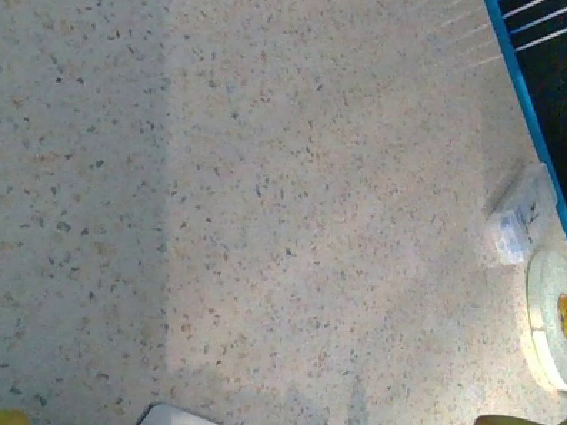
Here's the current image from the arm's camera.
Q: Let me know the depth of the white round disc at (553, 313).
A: The white round disc at (553, 313) sits about 18.8 inches away.
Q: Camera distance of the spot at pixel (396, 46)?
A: 15.4 inches.
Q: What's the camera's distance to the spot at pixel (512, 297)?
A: It's 17.5 inches away.
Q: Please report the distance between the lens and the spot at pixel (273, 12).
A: It's 11.6 inches away.
